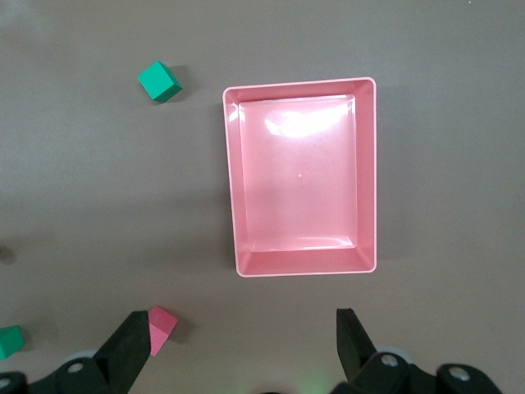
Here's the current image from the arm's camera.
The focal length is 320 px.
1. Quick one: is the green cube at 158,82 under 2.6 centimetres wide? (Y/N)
N
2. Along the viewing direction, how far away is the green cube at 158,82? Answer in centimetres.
55.7 centimetres or so.
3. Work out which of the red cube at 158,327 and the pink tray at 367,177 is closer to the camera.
Should be the pink tray.
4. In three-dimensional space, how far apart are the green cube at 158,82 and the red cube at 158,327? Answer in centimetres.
About 47.3 centimetres, straight-line.
